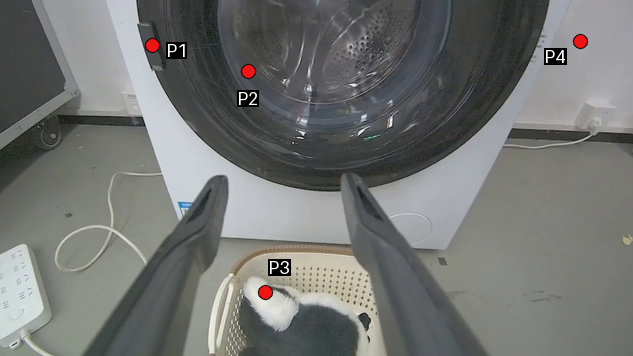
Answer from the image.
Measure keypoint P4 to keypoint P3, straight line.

It's about 116.0cm.

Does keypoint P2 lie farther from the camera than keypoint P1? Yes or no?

Yes

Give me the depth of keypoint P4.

88.7cm from the camera.

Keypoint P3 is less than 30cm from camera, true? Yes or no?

No

